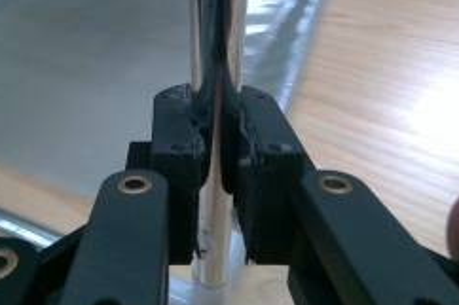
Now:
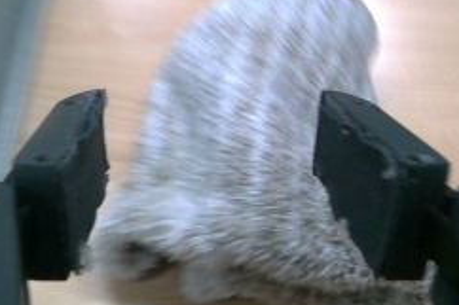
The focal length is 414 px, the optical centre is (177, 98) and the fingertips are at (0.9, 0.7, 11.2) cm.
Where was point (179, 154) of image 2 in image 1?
out of view
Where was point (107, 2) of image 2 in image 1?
[382, 0]
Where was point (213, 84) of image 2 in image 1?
out of view
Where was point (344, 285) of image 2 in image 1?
out of view
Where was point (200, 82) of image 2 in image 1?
out of view
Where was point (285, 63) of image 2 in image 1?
out of view
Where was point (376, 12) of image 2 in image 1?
out of view
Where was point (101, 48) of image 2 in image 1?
[380, 37]
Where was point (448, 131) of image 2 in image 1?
out of view
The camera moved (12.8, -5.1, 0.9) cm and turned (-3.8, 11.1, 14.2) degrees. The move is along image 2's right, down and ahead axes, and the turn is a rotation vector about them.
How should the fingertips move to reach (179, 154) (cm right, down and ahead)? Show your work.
Same point in image 1: out of view, so can't triangulate
Depth by eye ≈ 16.8 cm
Right of the camera = (x - centre x) * depth / focal length = (179 - 177) * 16.8 / 414 = 0.1 cm
Down from the camera = (y - centre y) * depth / focal length = (154 - 98) * 16.8 / 414 = 2.3 cm
Offset = (right, down, depth) - fingertips = (0.1, 2.3, 16.8) - (0.9, 0.7, 11.2) = (-0.8, 1.6, 5.6) cm
Between the fingers? no
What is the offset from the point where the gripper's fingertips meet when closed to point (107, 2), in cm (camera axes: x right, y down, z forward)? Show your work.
Same point in image 1: (382, 0)
Lens distortion: small
Without the rotation = (382, 0) rotated by (3.8, -11.1, -14.2) degrees = (262, -58)
Parallax in x = 262 - 107 = 155 px
Pixels from centre = 262 - 177 = 85 px
Depth = (focal length * move right - pixels from centre * move ahead) / parallax = (414 * 12.8 - 85 * 0.9) / 155 = (5299.2 - 76.5) / 155 = 5222.7 / 155 = 33.7 cm
Right of the camera = (x - centre x) * depth / focal length = (107 - 177) * 33.7 / 414 = -5.7 cm
Down from the camera = (y - centre y) * depth / focal length = (2 - 98) * 33.7 / 414 = -7.8 cm
Offset = (right, down, depth) - fingertips = (-5.7, -7.8, 33.7) - (0.9, 0.7, 11.2) = (-6.6, -8.5, 22.5) cm
Between the fingers? no
